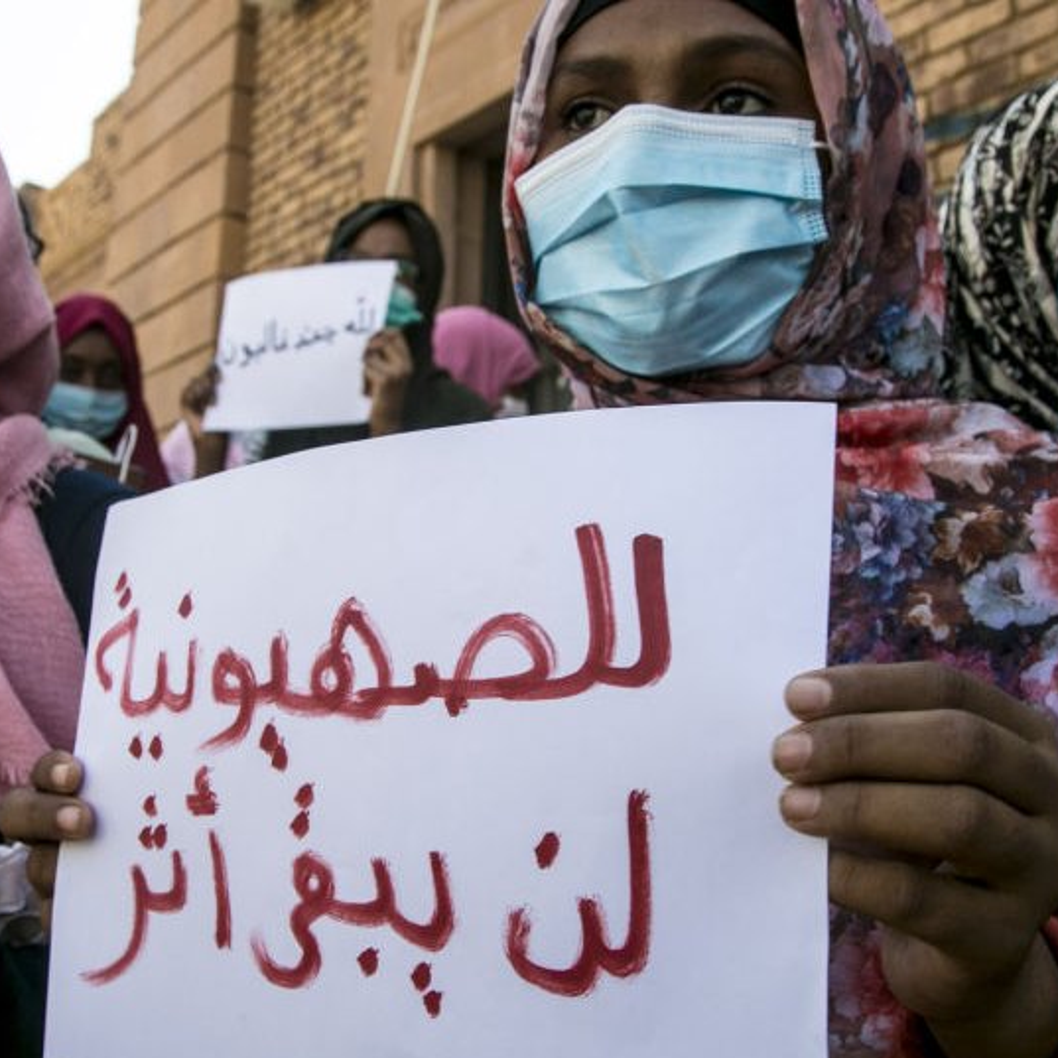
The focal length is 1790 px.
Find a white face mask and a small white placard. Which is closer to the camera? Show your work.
White face mask: at (676, 235), depth: about 90.5 cm
Small white placard: at (298, 345), depth: about 227.4 cm
Compare the depths: 90.5 < 227.4
Closer to the camera: white face mask
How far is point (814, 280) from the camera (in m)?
0.919
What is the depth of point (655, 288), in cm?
89.1
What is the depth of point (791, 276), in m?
0.911
